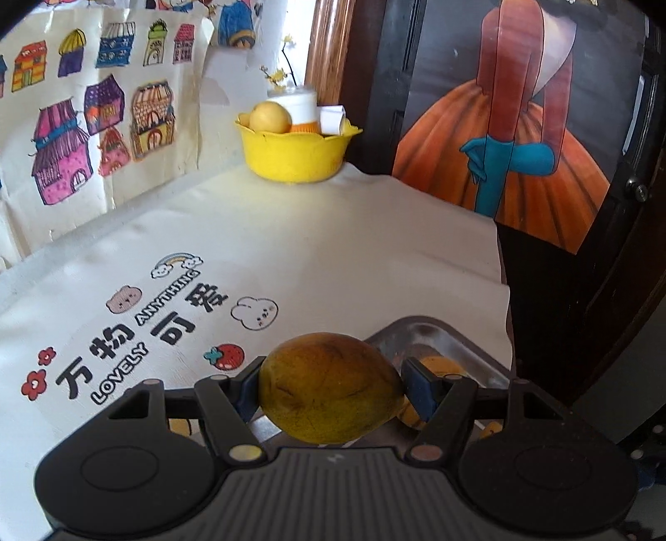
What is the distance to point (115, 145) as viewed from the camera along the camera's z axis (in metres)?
0.27

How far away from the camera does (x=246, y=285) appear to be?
0.29 m

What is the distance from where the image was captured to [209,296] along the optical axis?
0.874ft

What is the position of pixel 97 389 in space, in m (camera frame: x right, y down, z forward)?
(-0.177, 0.074, 0.170)

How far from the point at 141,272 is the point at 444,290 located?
32.0 centimetres

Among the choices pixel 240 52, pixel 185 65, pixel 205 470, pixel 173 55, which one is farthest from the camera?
pixel 240 52

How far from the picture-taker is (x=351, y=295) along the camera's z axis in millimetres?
296

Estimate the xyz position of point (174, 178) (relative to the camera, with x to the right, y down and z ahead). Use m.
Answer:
(-0.244, -0.167, 0.401)

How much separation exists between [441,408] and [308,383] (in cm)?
4.7

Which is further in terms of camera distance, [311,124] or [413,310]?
[311,124]

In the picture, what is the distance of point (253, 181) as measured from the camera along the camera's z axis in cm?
47.2

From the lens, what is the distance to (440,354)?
0.25 m

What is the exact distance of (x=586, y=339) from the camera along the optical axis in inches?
29.23

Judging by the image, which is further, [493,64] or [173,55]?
[493,64]

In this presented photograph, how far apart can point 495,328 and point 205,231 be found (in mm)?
345

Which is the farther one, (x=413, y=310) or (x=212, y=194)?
(x=212, y=194)

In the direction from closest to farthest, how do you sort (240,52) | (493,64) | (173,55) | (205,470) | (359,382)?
1. (205,470)
2. (359,382)
3. (173,55)
4. (240,52)
5. (493,64)

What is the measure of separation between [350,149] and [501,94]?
40.8cm

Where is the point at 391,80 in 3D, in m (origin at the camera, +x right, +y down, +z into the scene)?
(0.136, -0.514, 0.626)

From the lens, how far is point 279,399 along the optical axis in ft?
0.35

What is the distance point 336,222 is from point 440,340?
0.724 feet

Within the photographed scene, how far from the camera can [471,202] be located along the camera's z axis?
737 mm

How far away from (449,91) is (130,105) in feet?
2.19
